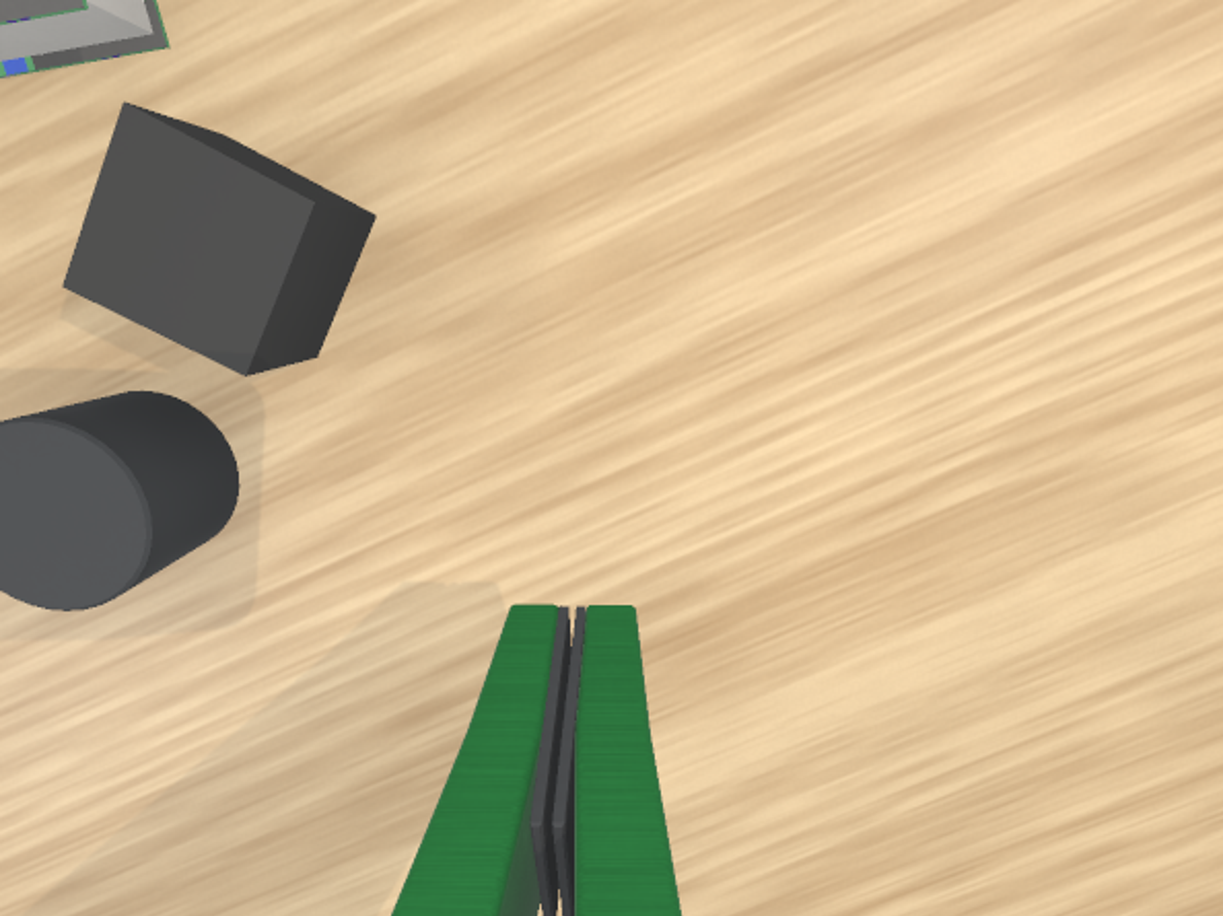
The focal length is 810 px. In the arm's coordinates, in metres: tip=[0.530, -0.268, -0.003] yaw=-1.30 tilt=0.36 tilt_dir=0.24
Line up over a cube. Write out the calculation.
Cube: pixel (215, 243)
Going straight down, the gripper lands at: (594, 559)
Error right in the picture ≈ -0.050 m
Error up in the picture ≈ 0.056 m
Picture right, in the arm's axes = (cos(yaw), sin(yaw)) = (cos(-1.30), sin(-1.30)) = (0.267, -0.964)
Picture up, in the arm's axes = (-sin(yaw), cos(yaw)) = (0.964, 0.267)
Move = error right × picture right + error up × picture up = -0.050 × (0.267, -0.964) + 0.056 × (0.964, 0.267) = (0.041, 0.063) m
New position = tip + move = (0.530, -0.268) + (0.041, 0.063) = (0.571, -0.205) m
Length of the move = √(0.041² + 0.063²) = 0.075 m
Already lined up (within 0.02 m)? 0.075 ≥ 0.02, so no
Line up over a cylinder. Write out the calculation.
Cylinder: pixel (108, 497)
Going straight down, the gripper lands at: (594, 559)
Error right in the picture ≈ -0.069 m
Error up in the picture ≈ 0.020 m
Picture right, in the arm's axes = (cos(yaw), sin(yaw)) = (cos(-1.30), sin(-1.30)) = (0.267, -0.964)
Picture up, in the arm's axes = (-sin(yaw), cos(yaw)) = (0.964, 0.267)
Move = error right × picture right + error up × picture up = -0.069 × (0.267, -0.964) + 0.020 × (0.964, 0.267) = (0.001, 0.072) m
New position = tip + move = (0.530, -0.268) + (0.001, 0.072) = (0.531, -0.196) m
Length of the move = √(0.001² + 0.072²) = 0.072 m
Already lined up (within 0.02 m)? 0.072 ≥ 0.02, so no
